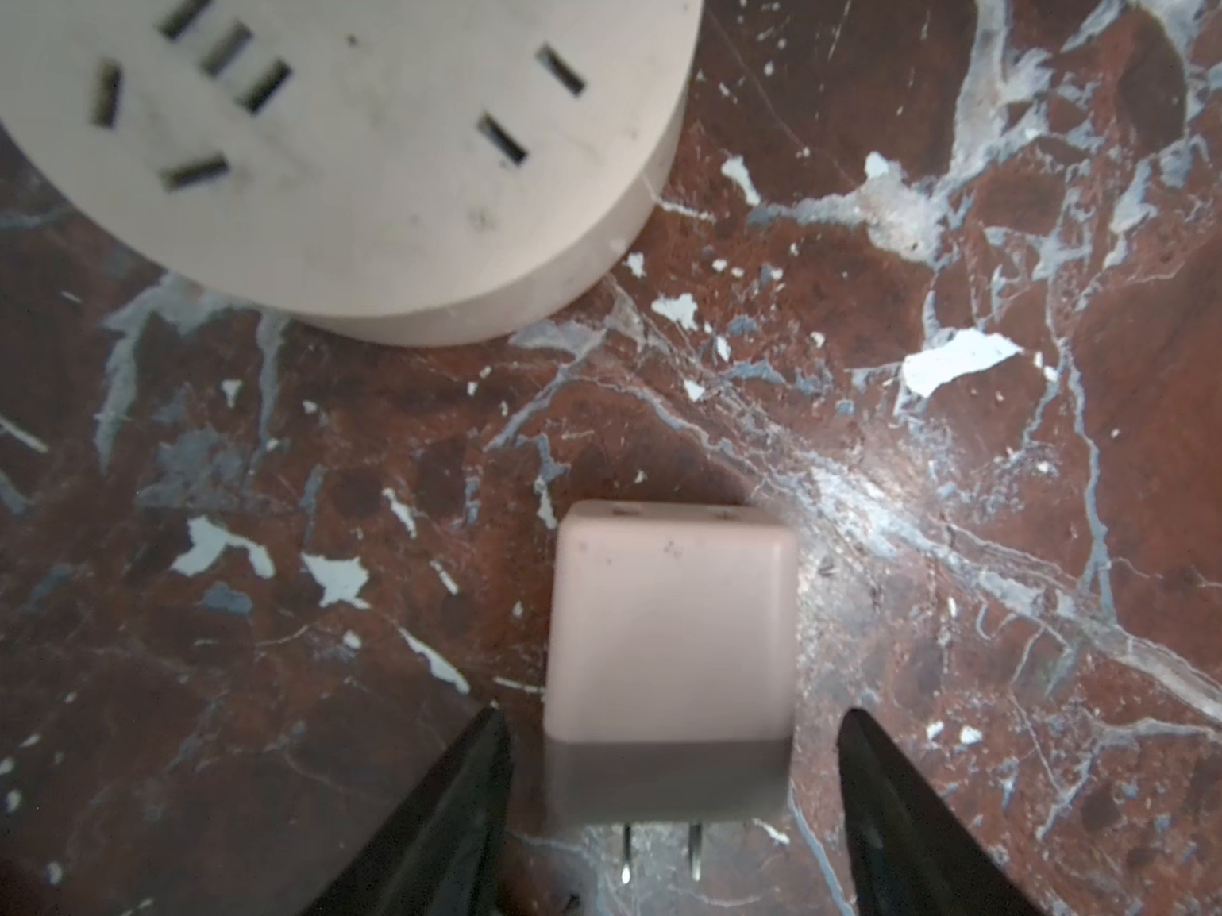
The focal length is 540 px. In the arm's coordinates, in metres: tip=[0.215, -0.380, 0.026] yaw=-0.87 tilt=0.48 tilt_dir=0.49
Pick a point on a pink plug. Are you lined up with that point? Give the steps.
Pink plug: pixel (666, 623)
Where the gripper would land: (674, 746)
Error right in the image ≈ -0.003 m
Error up in the image ≈ 0.023 m
Image right, in the arm's axes = (cos(yaw), sin(yaw)) = (cos(-0.87), sin(-0.87)) = (0.645, -0.764)
Image up, in the arm's axes = (-sin(yaw), cos(yaw)) = (0.764, 0.645)
Move = error right · image right + error up · image up = -0.003 · (0.645, -0.764) + 0.023 · (0.764, 0.645) = (0.016, 0.017) m
Target = tip + move = (0.215, -0.380) + (0.016, 0.017) = (0.231, -0.363) m
Length of the move = √(0.016² + 0.017²) = 0.023 m
Lined up (within 0.02 m)? 0.023 ≥ 0.02, so no
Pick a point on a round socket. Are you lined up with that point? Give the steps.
Round socket: pixel (381, 211)
Where the gripper would land: (674, 746)
Error right in the image ≈ -0.042 m
Error up in the image ≈ 0.080 m
Image right, in the arm's axes = (cos(yaw), sin(yaw)) = (cos(-0.87), sin(-0.87)) = (0.645, -0.764)
Image up, in the arm's axes = (-sin(yaw), cos(yaw)) = (0.764, 0.645)
Move = error right · image right + error up · image up = -0.042 · (0.645, -0.764) + 0.080 · (0.764, 0.645) = (0.034, 0.084) m
Target = tip + move = (0.215, -0.380) + (0.034, 0.084) = (0.249, -0.296) m
Length of the move = √(0.034² + 0.084²) = 0.091 m
Lined up (within 0.02 m)? 0.091 ≥ 0.02, so no
